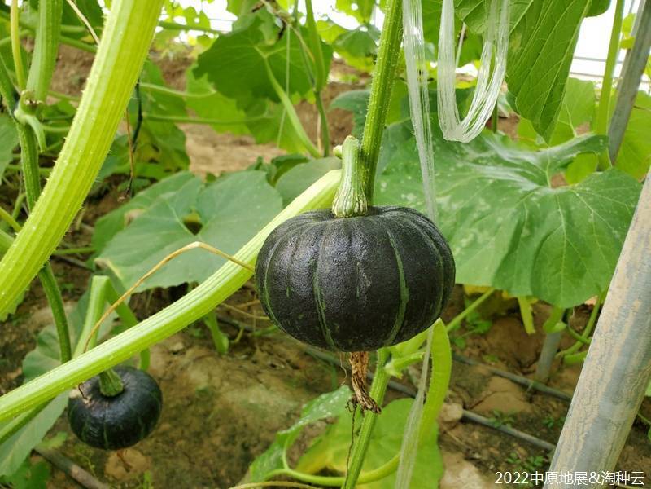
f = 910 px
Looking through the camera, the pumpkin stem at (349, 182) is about 68.5 cm away.
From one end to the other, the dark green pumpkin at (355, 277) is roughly 14.9 cm.
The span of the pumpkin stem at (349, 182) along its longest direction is 6.1 cm.
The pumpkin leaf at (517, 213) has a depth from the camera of 98.3 cm.
